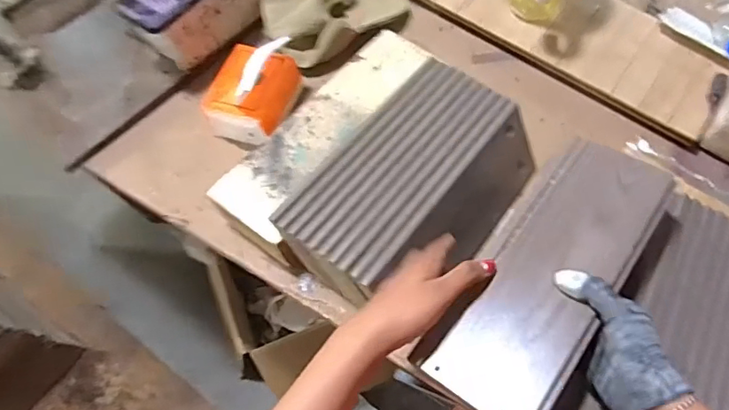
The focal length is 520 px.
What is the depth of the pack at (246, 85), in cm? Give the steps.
Edges: (248, 45), (248, 145)
Physical span ≈ 13.5 cm
Span in pixels = 145 - 45 = 100 px
Distance = focal length * physical span / span in pixels = 520 * 13.5 / 100 = 70.2 cm
